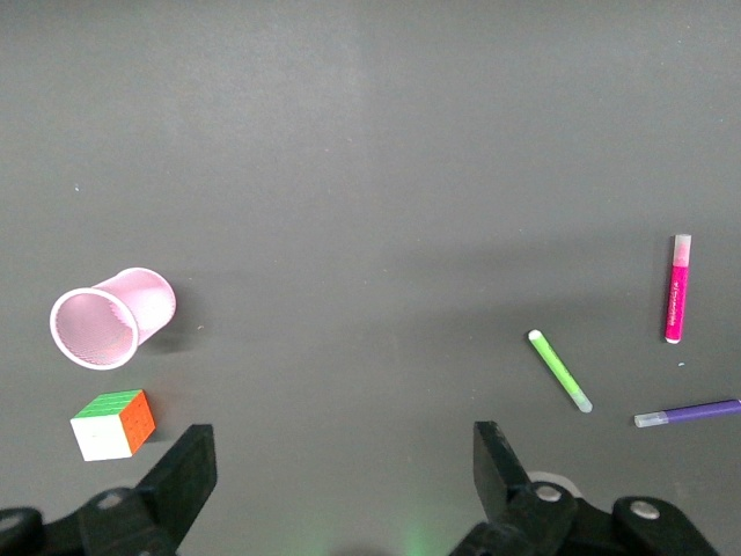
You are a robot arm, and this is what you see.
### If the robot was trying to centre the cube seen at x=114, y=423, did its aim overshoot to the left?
no

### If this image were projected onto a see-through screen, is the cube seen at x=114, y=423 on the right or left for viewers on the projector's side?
left

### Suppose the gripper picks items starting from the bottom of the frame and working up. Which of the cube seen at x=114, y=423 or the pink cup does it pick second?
the pink cup

